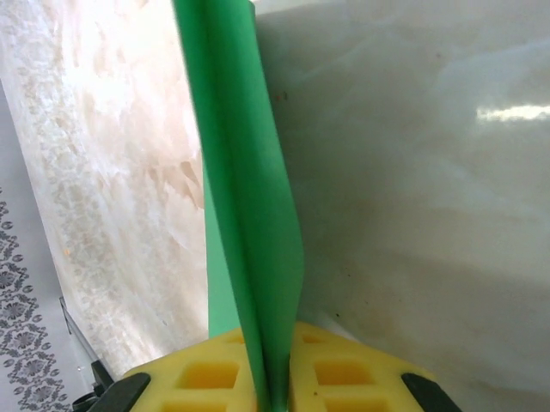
Work out how far the spot at (540, 136) is from the camera's viewpoint. Tell me briefly.
Roughly 56 mm from the viewpoint.
distance from camera to the spot at (154, 317)? Answer in a sentence.
It's about 225 mm away.
Under 100 mm from the camera, the spot at (108, 147)? (yes/no)
No
Give me the depth of the spot at (142, 241). Tell me briefly.
Roughly 206 mm.
camera to the spot at (499, 388) distance pls
Tell me briefly.
Roughly 71 mm from the viewpoint.
